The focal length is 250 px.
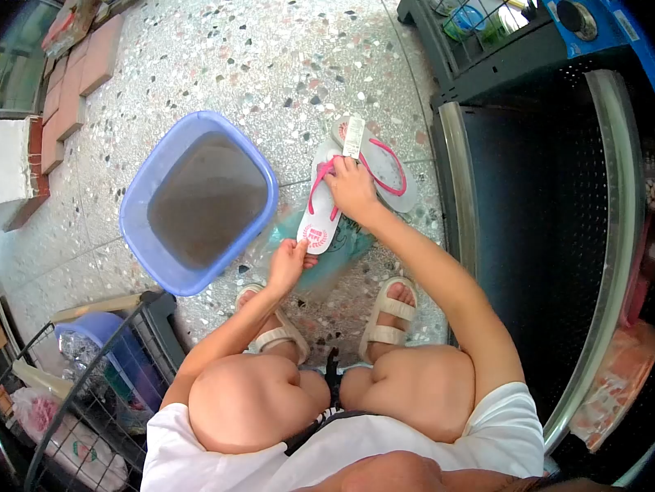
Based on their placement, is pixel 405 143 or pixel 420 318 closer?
pixel 405 143

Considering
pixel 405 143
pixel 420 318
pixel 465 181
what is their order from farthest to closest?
pixel 420 318, pixel 405 143, pixel 465 181

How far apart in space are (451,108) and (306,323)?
0.586 meters

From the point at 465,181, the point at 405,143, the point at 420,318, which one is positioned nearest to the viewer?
the point at 465,181

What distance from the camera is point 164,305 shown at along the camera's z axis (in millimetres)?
551

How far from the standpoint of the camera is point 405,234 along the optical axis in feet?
1.227

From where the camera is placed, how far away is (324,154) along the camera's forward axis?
0.513 metres

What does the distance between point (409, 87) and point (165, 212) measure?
684 mm

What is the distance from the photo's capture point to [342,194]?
1.448ft

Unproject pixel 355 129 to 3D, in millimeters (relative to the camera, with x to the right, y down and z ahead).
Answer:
(61, -248, 494)

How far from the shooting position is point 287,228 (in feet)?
1.715

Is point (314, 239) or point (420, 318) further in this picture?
point (420, 318)

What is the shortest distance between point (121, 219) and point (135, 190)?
73mm

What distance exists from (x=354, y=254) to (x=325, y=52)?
494 mm

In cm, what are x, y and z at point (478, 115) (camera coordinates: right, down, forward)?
(30.9, -26.6, 39.5)

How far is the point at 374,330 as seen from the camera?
1.878ft

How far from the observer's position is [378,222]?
40.2 cm

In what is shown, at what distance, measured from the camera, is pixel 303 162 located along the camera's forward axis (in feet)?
1.761

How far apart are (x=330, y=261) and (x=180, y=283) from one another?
34.5 centimetres

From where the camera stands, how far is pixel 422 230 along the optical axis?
0.579 m

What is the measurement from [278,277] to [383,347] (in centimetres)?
29.6

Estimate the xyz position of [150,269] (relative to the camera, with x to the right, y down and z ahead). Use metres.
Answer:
(-0.400, 0.053, 0.465)
